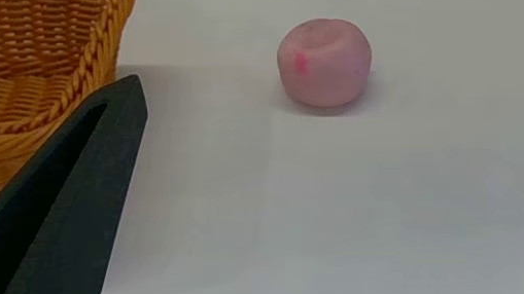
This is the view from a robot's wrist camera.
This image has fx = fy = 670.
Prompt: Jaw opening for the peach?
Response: 0.058 m

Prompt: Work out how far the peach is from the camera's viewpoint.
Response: 0.401 m

